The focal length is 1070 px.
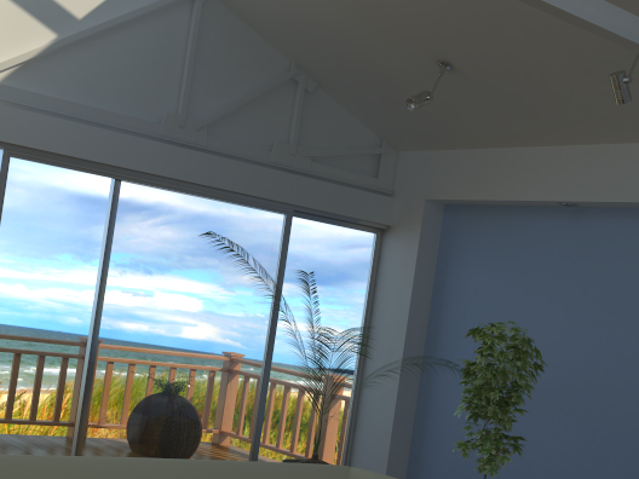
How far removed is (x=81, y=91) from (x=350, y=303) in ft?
8.24

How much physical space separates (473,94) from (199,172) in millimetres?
1781

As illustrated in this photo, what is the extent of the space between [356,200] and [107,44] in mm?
2091

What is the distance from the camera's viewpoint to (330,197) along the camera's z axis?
295 inches

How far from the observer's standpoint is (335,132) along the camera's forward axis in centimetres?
762

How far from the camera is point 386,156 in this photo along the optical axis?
25.7ft

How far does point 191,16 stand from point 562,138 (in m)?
2.44

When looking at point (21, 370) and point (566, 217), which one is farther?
point (566, 217)

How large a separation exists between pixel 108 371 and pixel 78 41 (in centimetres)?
198

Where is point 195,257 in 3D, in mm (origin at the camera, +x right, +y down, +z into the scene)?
(-797, 115, 6918)

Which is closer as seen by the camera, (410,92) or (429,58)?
(429,58)

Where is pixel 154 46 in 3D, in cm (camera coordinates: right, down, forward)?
(-102, -119, 672)

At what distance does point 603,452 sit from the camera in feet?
20.8

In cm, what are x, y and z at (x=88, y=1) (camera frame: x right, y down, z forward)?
(-136, -140, 644)

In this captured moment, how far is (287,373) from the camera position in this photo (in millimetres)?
7465

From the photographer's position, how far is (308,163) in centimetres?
741

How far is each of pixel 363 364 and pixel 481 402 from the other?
2167 millimetres

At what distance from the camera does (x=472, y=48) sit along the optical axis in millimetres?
6147

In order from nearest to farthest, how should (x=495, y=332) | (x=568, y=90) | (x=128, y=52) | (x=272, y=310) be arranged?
(x=495, y=332)
(x=568, y=90)
(x=128, y=52)
(x=272, y=310)

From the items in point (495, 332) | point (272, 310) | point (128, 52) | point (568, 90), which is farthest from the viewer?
point (272, 310)

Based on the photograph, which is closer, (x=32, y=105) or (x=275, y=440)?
(x=32, y=105)

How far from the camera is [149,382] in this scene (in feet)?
22.1

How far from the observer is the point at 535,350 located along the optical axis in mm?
5732
